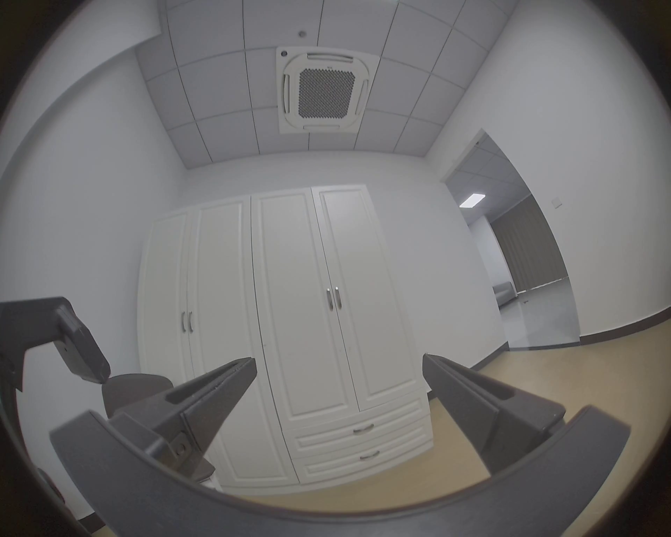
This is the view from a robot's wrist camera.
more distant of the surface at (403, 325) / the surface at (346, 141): The surface at (346, 141)
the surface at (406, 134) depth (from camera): 6.6 feet
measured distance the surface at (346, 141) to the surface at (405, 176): 2.9 feet
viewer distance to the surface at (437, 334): 5.0 feet
